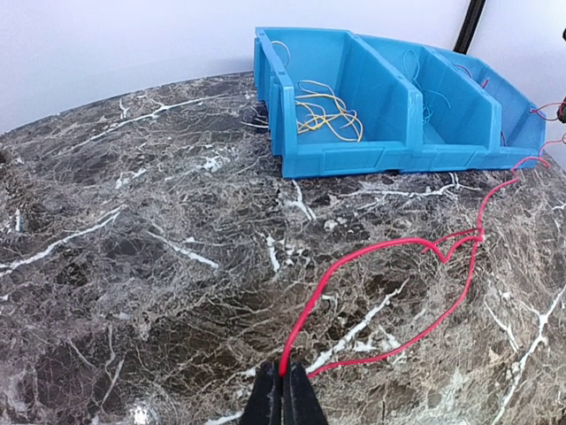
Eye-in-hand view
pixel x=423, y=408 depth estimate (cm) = 19.8
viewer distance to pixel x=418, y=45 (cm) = 43.6
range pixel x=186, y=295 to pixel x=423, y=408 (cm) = 23.0
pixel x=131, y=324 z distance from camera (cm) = 23.1
